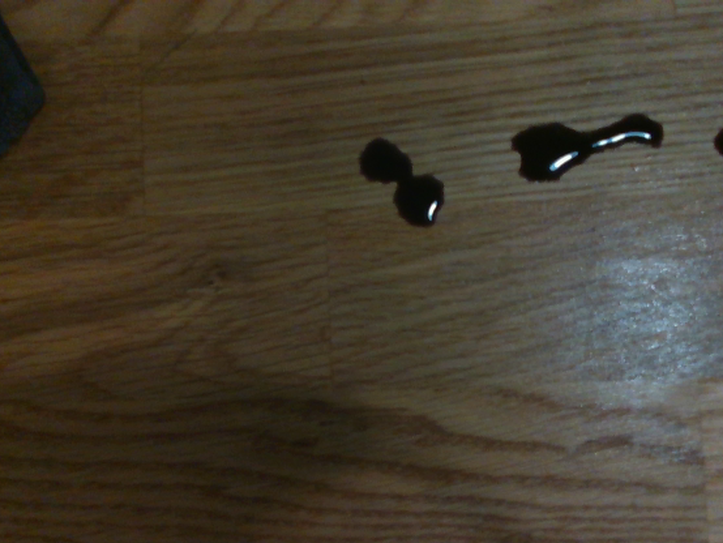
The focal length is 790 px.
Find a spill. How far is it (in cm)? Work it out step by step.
Position in the image: (551, 149)
Opposite edges: (521, 156), (662, 135)
Size in the image = √((662 − 521)² + (156 − 135)²) = 143 px
Actual size ≈ 3.7 cm
Distance = focal length × actual size / size in the image = 790 × 3.7 / 143 = 20.4 cm
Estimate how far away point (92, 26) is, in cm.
21.1
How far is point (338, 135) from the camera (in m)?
0.210
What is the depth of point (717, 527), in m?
0.206
